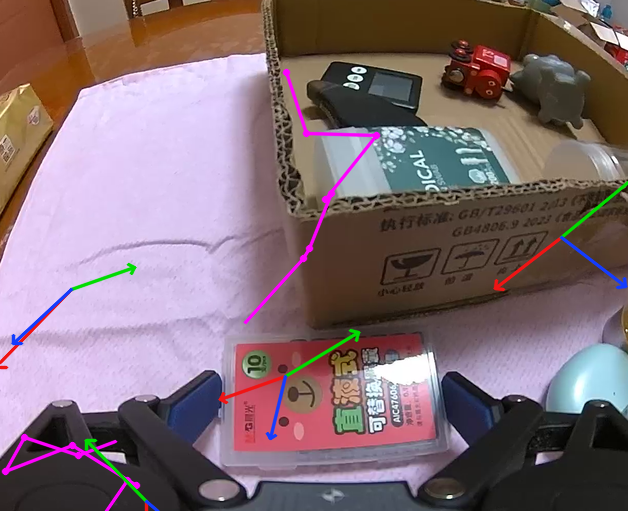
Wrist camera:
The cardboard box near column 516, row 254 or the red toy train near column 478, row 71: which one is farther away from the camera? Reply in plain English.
Of the cardboard box near column 516, row 254 and the red toy train near column 478, row 71, the one sitting further away is the red toy train.

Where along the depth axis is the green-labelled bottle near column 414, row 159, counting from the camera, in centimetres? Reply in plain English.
From where the picture was taken, the green-labelled bottle near column 414, row 159 is about 14.4 centimeters away.

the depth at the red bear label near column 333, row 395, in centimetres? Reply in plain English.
The range from the camera to the red bear label near column 333, row 395 is 13.3 centimeters.

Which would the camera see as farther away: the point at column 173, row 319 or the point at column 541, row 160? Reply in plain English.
Measured from the camera, the farther of the point at column 173, row 319 and the point at column 541, row 160 is the point at column 541, row 160.

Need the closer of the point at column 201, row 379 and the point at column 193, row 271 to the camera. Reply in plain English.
Between the point at column 193, row 271 and the point at column 201, row 379, the nearer to the camera turns out to be the point at column 201, row 379.

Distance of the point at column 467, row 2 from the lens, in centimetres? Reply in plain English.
The depth of the point at column 467, row 2 is 26.1 centimeters.

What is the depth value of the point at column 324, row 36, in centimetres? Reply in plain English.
The point at column 324, row 36 lies at roughly 28.0 centimeters from the camera.

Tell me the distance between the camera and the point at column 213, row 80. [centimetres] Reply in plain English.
The point at column 213, row 80 has a depth from the camera of 29.5 centimeters.

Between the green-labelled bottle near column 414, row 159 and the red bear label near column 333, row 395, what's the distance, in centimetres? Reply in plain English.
As the crow flies, the green-labelled bottle near column 414, row 159 to the red bear label near column 333, row 395 is 9.5 centimeters.

